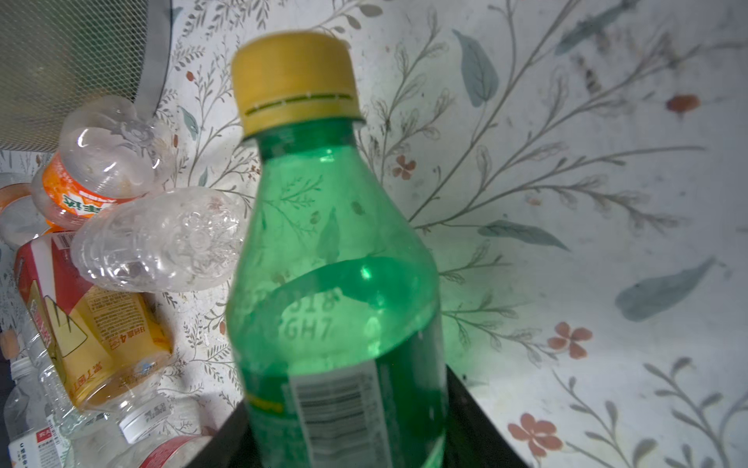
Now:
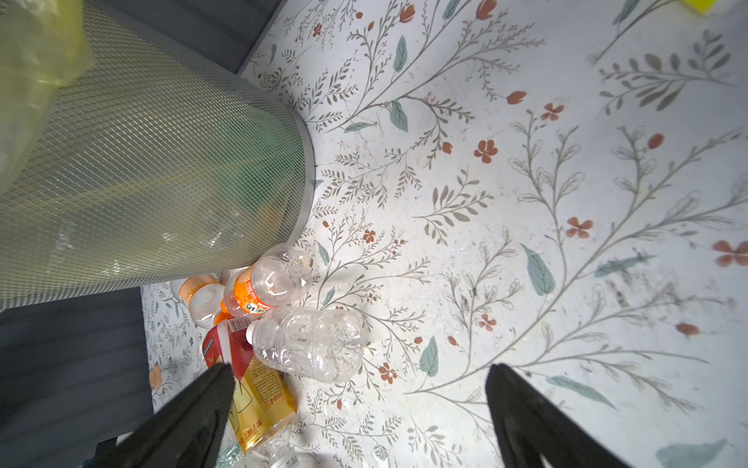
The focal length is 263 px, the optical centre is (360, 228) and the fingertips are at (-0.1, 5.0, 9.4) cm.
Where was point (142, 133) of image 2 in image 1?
out of view
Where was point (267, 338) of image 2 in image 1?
[90, 243]
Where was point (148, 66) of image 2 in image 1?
out of view
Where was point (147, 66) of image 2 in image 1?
out of view
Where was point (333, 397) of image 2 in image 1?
[215, 320]
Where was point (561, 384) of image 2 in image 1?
[498, 233]
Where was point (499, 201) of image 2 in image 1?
out of view
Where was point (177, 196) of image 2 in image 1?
out of view
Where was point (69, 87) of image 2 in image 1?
out of view
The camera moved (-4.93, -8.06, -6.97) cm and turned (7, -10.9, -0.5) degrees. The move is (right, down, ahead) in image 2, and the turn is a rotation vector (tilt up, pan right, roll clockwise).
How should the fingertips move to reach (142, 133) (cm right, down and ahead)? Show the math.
Same point in image 1: out of view, so can't triangulate
Depth by eye ≈ 18.7 cm
Right of the camera ≈ -15.5 cm
Down from the camera ≈ -6.4 cm
Offset = (right, down, depth) − fingertips = (-15.5, -6.4, 18.7) − (-0.1, 5.0, 9.4) = (-15.4, -11.4, 9.3) cm
Would the fingertips close on that exact spot? no
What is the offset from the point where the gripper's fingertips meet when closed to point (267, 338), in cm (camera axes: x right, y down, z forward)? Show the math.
Same point in image 1: (90, 243)
Lens distortion: small
Corrected for the turn = (90, 243) rotated by (-7, 10.9, 0.5) degrees = (174, 269)
Disparity in x = 174 − 267 = -93 px
Pixels from centre = 174 − 360 = -186 px
Depth = (focal length × move right − pixels from centre × move ahead) ÷ disparity = (263 × (-4.93) − (-186) × (-6.97)) ÷ (-93) = (-1296.59 − 1296.42) ÷ (-93) = -2593.01 ÷ (-93) = 27.9 cm
Right of the camera ≈ -9.9 cm
Down from the camera ≈ 11.0 cm
Offset = (right, down, depth) − fingertips = (-9.9, 11.0, 27.9) − (-0.1, 5.0, 9.4) = (-9.8, 6.0, 18.5) cm
Would the fingertips close on that exact spot? no
